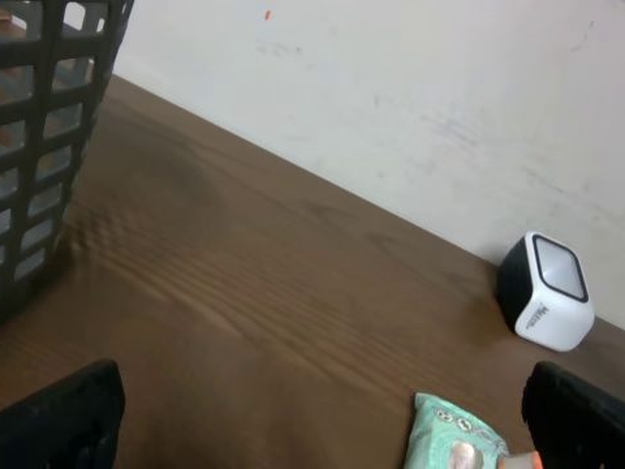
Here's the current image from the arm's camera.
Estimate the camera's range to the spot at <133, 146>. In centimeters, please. around 46.8 cm
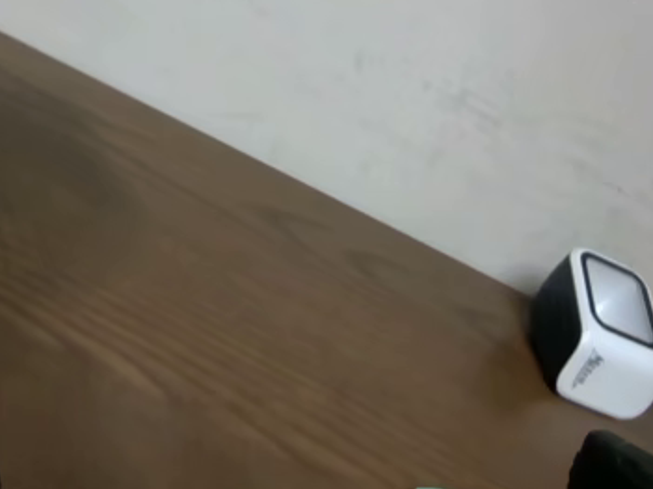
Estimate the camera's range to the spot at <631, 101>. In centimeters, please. around 55.5 cm
